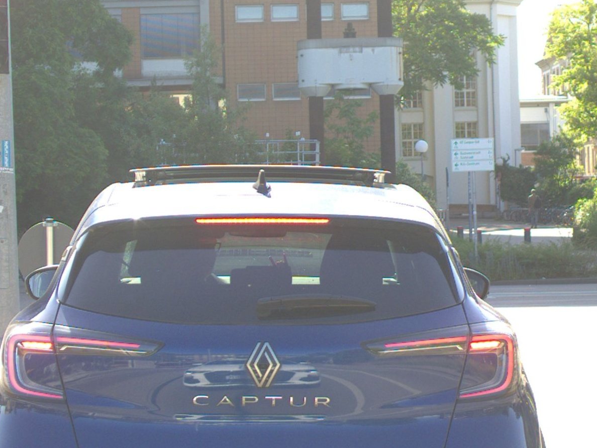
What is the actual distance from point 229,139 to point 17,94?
13.5 m

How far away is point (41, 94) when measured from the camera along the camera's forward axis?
5242 cm

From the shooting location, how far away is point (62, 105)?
173 feet

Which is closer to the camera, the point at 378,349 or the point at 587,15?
the point at 378,349

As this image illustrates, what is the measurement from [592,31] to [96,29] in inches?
1197

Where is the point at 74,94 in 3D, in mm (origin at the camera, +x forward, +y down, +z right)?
(52904, -3937, -6862)

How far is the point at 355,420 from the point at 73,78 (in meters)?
49.5

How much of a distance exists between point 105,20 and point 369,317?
5086cm

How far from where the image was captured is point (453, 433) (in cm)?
492

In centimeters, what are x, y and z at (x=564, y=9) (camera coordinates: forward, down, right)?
(7815, -968, 1211)

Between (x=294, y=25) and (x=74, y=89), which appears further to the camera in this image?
(x=294, y=25)

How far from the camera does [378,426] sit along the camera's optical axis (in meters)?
4.90

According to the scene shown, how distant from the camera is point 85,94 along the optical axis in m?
53.1

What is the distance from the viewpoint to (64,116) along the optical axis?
5270cm

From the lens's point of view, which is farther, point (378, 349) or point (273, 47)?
point (273, 47)

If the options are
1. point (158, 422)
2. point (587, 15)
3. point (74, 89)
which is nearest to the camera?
point (158, 422)

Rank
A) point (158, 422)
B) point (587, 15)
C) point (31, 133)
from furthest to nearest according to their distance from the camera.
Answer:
point (587, 15), point (31, 133), point (158, 422)

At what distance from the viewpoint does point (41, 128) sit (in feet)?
204

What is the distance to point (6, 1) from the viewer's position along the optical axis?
178 ft

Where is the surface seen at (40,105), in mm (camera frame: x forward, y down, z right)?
(52489, -3582, -7845)

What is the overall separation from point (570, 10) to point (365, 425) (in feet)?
246

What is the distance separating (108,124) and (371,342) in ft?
187

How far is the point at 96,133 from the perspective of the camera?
181ft
